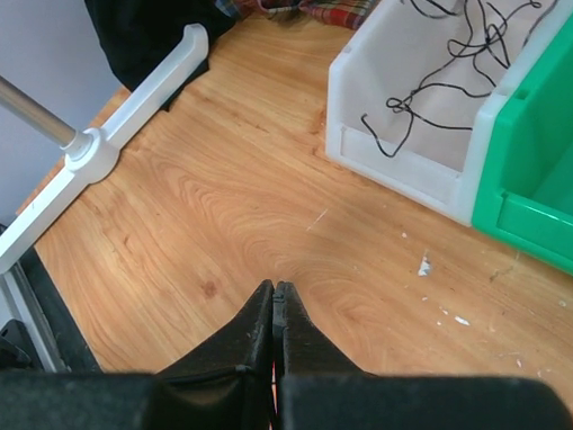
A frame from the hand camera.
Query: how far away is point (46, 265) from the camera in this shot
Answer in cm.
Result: 52.7 cm
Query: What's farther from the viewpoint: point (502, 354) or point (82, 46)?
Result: Point (82, 46)
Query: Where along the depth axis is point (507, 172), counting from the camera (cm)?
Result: 25.0 cm
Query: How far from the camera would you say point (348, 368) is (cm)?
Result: 8.0 cm
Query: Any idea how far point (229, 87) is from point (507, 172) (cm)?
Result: 32.9 cm
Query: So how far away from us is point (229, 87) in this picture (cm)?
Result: 50.6 cm
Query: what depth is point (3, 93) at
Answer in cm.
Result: 46.2 cm
